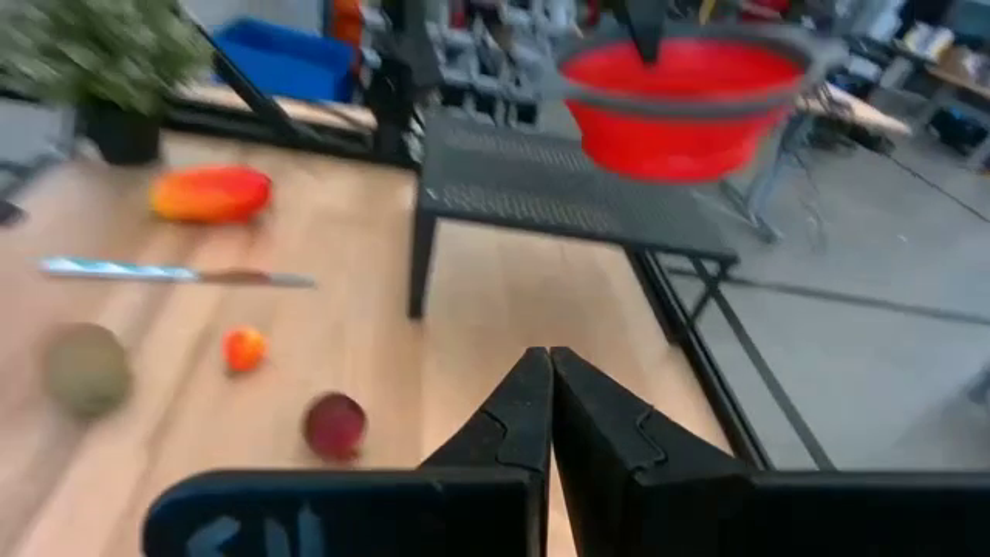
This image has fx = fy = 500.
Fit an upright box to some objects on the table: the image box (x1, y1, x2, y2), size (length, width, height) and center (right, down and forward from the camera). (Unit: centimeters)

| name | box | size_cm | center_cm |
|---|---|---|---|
| brown kiwi | [43, 323, 133, 418] | [5.1, 4.9, 4.5] | [-28.8, 6.9, 35.4] |
| small orange-red fruit | [224, 328, 266, 373] | [2.9, 2.7, 2.3] | [-20.8, 6.2, 41.6] |

